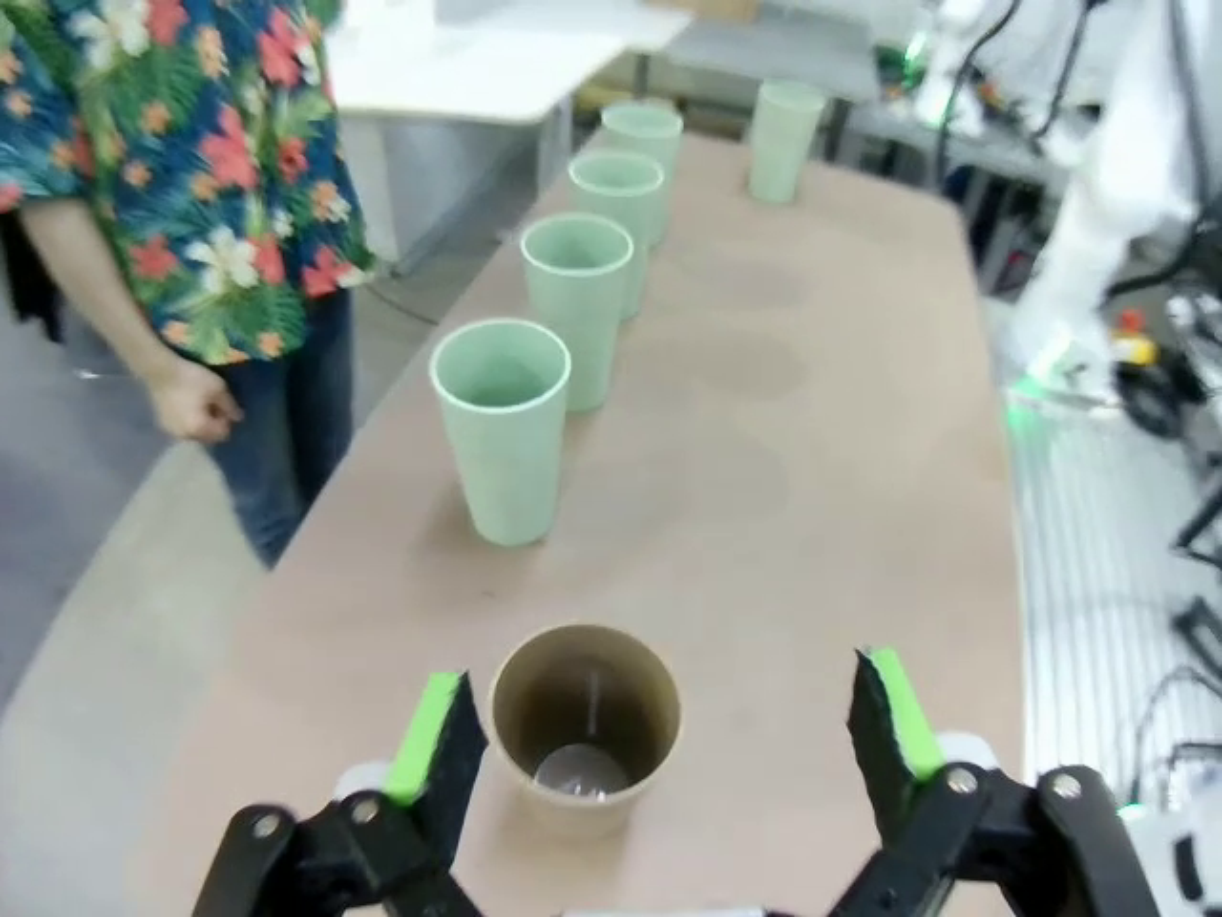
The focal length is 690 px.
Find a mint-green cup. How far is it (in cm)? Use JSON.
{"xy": [499, 371], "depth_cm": 48.1}
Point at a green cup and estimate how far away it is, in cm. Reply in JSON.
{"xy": [583, 319], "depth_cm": 53.5}
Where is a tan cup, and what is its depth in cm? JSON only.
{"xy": [583, 702], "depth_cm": 38.0}
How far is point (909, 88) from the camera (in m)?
1.943
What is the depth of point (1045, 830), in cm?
7.4
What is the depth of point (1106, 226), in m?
0.743
